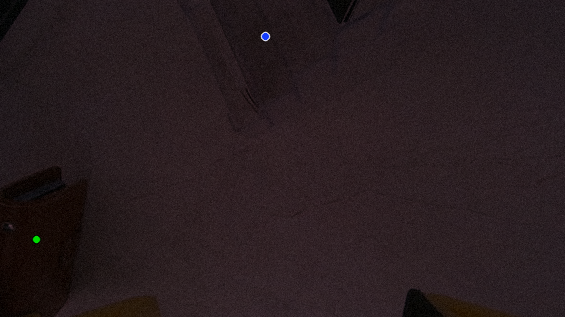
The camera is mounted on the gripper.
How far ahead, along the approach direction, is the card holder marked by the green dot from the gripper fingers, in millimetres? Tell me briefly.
123 millimeters in the pointing direction.
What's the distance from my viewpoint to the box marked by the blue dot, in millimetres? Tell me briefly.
Roughly 245 millimeters.
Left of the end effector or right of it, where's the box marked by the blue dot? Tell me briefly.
The answer is left.
